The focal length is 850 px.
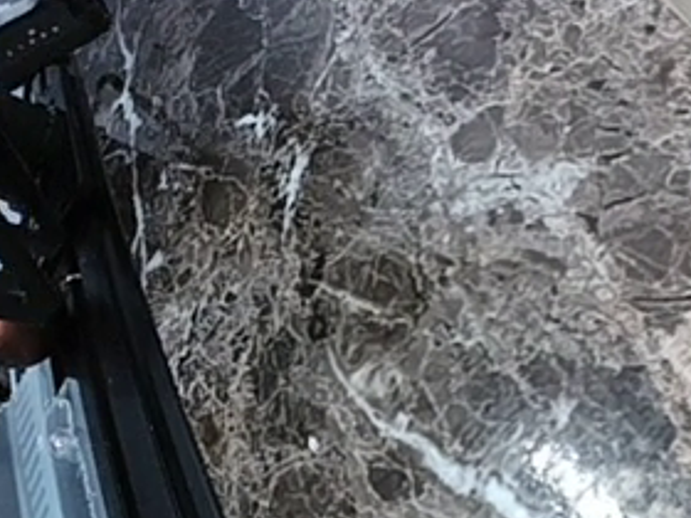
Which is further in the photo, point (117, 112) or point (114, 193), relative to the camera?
point (117, 112)

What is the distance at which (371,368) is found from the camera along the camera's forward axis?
20.6 centimetres

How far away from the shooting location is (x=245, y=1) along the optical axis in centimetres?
35.9

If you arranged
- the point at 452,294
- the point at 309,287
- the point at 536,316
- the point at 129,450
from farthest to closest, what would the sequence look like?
the point at 129,450, the point at 309,287, the point at 452,294, the point at 536,316

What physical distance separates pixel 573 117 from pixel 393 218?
58mm

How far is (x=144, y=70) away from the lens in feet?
1.43

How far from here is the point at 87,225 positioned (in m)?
0.42

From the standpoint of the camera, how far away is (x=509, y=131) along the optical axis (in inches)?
7.76

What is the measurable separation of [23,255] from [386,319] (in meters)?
0.19

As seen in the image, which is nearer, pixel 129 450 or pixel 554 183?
pixel 554 183

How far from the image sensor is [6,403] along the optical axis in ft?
1.41

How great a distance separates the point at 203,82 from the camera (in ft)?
1.18

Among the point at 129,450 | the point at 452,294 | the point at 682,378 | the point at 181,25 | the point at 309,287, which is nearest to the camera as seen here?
the point at 682,378

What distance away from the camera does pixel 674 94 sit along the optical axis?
161 mm

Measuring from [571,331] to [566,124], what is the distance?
49mm

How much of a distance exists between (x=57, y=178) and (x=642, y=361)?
1.312 feet

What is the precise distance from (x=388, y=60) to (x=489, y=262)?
0.09m

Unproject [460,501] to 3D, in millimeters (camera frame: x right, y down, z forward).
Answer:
(24, 50, 169)

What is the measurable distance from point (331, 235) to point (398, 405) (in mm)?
64

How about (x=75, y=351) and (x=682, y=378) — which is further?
(x=75, y=351)

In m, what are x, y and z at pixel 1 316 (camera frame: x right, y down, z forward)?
(-0.147, 0.023, 0.340)

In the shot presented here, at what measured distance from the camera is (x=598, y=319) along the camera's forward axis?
0.519 feet

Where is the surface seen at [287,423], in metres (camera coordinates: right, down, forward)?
(-0.016, 0.044, 0.226)
